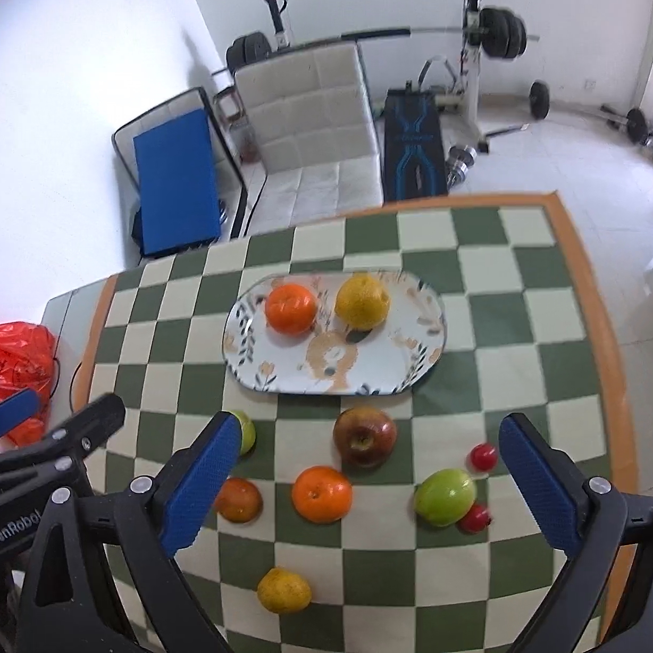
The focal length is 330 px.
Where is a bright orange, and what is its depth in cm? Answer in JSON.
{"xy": [322, 493], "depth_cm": 28.9}
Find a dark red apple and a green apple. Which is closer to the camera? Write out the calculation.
Dark red apple: pixel (363, 433), depth ≈ 30.1 cm
Green apple: pixel (446, 495), depth ≈ 27.3 cm
Depths: 27.3 < 30.1
Closer to the camera: green apple
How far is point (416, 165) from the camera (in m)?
1.374
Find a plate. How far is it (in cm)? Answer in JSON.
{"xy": [337, 361], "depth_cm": 38.8}
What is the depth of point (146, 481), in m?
0.067
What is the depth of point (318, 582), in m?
0.283
